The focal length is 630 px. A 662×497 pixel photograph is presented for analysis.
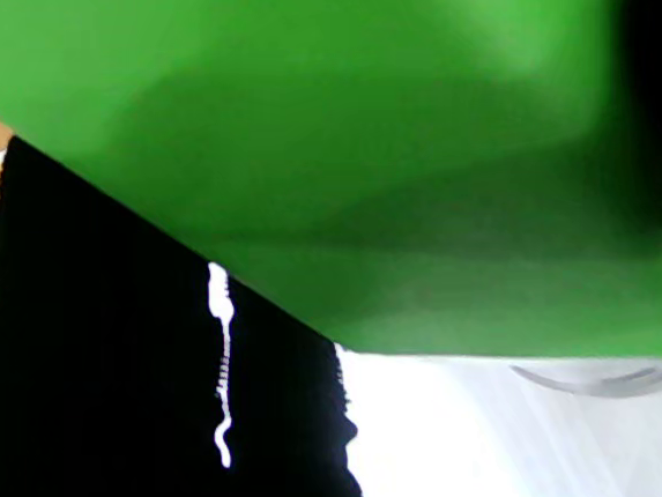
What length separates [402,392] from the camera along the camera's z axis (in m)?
0.442

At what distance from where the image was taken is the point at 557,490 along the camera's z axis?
484mm

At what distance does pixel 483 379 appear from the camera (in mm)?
465

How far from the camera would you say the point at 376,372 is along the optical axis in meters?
0.437

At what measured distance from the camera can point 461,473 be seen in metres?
0.453
